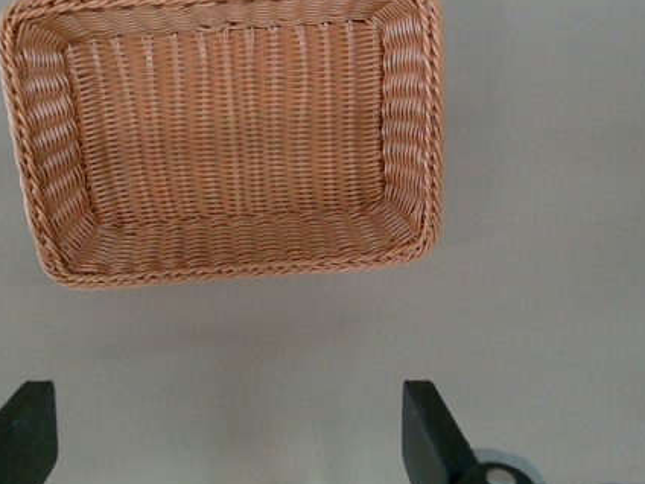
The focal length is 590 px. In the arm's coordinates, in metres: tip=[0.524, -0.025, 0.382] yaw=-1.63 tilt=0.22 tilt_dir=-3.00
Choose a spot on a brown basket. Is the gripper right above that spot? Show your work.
Brown basket: at (213, 130)
Going straight down, the gripper lands at: (236, 114)
Offset right in the picture: about -0.021 m
Offset up in the picture: about -0.013 m
Picture right, in the arm's axes = (cos(yaw), sin(yaw)) = (cos(-1.63), sin(-1.63)) = (-0.059, -0.998)
Picture up, in the arm's axes = (-sin(yaw), cos(yaw)) = (0.998, -0.059)
Move = offset right * picture right + offset up * picture up = -0.021 * (-0.059, -0.998) + (-0.013) * (0.998, -0.059) = (-0.012, 0.022) m
Goal = tip + move = (0.524, -0.025) + (-0.012, 0.022) = (0.512, -0.003) m
Length of the move = sqrt((-0.012)^2 + 0.022^2) = 0.025 m
Lined up (within 0.02 m)? 0.025 >= 0.02, so no
